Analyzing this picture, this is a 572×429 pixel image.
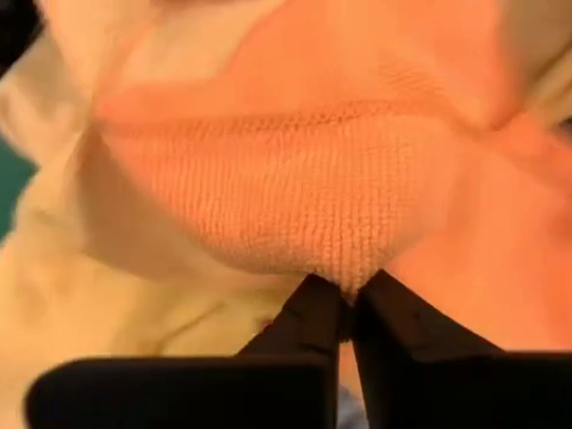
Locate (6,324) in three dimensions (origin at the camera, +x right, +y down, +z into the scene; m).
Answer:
(-0.136, 0.054, 0.192)

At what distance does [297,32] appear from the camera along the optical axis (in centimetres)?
13.7

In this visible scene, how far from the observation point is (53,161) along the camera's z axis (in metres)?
0.153

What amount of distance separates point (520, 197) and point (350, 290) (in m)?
0.132

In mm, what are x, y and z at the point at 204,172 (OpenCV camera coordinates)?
(-24, -12, 114)

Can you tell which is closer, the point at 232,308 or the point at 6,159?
the point at 232,308

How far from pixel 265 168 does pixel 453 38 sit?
97 millimetres

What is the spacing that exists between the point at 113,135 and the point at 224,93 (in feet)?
0.127

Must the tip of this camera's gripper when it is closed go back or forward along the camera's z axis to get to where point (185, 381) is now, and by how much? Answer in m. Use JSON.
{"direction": "back", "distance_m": 0.074}

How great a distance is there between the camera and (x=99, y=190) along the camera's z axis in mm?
137

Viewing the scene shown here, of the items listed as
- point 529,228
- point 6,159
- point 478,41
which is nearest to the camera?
point 478,41

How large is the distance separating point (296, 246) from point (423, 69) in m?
0.084

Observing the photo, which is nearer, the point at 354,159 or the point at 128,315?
the point at 354,159

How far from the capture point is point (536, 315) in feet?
0.573

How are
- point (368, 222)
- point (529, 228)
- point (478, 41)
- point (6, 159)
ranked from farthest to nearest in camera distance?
point (6, 159), point (529, 228), point (478, 41), point (368, 222)

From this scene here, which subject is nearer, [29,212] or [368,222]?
[368,222]

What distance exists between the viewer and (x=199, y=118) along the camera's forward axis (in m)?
0.122

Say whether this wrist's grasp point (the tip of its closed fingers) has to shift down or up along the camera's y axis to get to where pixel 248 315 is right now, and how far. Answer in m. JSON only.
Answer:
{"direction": "down", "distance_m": 0.025}

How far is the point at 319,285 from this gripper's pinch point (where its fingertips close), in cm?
2.6

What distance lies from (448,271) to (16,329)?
204 millimetres

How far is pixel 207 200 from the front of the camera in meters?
0.109

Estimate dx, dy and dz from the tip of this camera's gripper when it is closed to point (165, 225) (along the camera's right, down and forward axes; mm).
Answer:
(-55, -15, 24)

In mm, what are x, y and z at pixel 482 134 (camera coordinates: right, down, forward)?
(87, -36, 168)

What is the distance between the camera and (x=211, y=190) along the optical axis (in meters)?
0.110

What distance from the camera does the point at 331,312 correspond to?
2.84 inches

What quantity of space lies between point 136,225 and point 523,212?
168 millimetres

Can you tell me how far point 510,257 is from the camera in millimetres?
172
